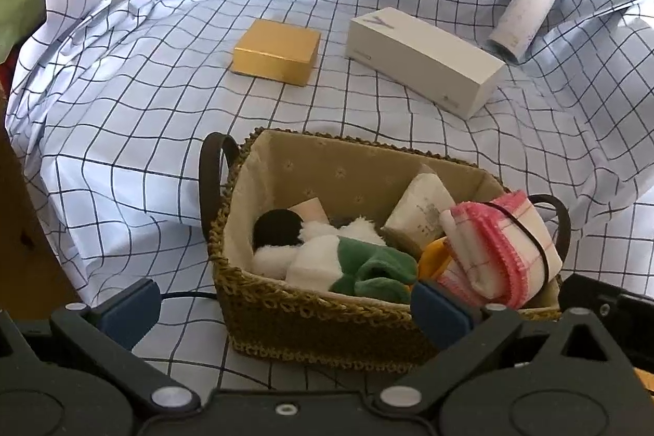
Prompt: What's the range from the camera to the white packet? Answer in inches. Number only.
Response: 12.0

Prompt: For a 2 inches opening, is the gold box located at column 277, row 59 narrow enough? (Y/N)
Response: N

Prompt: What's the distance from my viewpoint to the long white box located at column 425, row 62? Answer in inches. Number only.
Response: 15.3

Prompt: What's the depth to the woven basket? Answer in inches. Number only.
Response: 7.7

